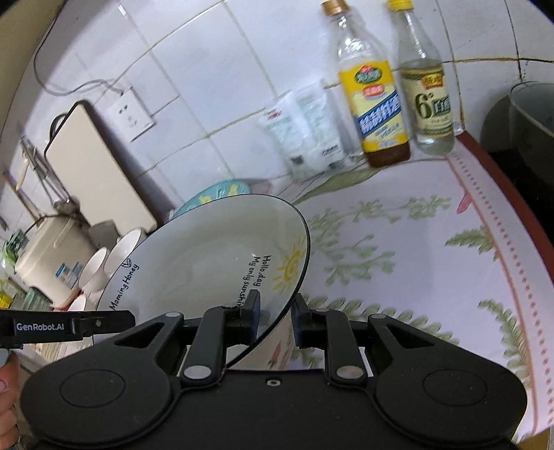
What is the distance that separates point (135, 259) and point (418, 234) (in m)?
0.30

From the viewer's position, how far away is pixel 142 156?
1.615 ft

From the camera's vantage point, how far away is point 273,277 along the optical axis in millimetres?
172

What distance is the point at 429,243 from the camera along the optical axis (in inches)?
9.71

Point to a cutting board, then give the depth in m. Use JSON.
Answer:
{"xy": [94, 173], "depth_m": 0.493}

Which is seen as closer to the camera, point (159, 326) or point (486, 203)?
point (159, 326)

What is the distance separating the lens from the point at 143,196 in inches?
20.62

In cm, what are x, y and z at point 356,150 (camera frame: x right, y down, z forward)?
(13.8, -15.1, 39.3)

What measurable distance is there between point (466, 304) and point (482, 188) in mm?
173

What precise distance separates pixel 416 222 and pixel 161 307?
28.7 cm

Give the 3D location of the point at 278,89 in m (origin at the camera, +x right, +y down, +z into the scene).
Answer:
(0.009, -0.243, 0.363)

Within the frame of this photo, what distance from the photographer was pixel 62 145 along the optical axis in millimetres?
451

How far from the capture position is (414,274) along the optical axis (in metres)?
0.23

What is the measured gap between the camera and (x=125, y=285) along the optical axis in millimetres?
214

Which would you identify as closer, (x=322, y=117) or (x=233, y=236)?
(x=233, y=236)

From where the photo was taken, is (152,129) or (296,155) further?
(152,129)

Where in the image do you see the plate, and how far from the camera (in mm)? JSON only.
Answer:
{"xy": [208, 263], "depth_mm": 215}

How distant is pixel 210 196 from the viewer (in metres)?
0.51

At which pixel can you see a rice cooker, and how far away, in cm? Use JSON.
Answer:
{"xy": [52, 256], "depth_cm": 51.7}

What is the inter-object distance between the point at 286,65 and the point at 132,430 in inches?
16.83
